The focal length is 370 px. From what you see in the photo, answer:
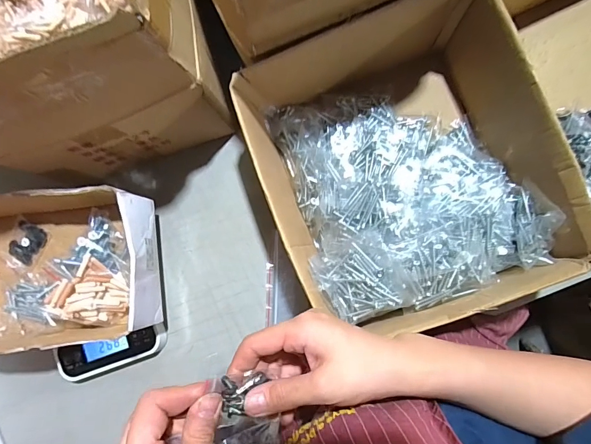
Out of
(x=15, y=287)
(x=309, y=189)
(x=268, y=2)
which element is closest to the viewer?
(x=268, y=2)

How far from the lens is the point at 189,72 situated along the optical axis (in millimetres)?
374

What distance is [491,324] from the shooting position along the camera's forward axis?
16.74 inches

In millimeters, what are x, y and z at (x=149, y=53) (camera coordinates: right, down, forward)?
(-123, -143, 337)

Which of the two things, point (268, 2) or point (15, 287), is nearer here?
point (268, 2)

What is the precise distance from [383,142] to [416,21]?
127 millimetres

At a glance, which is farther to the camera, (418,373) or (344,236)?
(344,236)

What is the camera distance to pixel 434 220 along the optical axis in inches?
15.24

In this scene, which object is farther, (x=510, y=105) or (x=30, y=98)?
(x=510, y=105)

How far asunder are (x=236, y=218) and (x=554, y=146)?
36.4 cm

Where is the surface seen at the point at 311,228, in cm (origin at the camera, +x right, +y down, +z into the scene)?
(2.0, 0.9, 45.3)

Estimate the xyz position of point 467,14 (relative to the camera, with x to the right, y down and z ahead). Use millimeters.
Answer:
(182, -216, 397)

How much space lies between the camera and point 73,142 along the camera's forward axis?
1.353 ft

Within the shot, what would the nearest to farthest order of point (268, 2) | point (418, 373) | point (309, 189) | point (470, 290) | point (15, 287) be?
1. point (418, 373)
2. point (268, 2)
3. point (470, 290)
4. point (309, 189)
5. point (15, 287)

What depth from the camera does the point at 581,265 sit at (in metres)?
0.317

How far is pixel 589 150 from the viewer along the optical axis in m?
0.412

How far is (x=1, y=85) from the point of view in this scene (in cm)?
31.5

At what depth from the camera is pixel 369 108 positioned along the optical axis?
18.23 inches

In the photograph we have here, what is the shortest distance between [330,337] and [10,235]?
462 mm

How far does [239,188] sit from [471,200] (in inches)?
11.28

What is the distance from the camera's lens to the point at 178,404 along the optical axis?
25.0 cm

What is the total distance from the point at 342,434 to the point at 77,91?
0.358 metres

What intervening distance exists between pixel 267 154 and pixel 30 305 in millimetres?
357
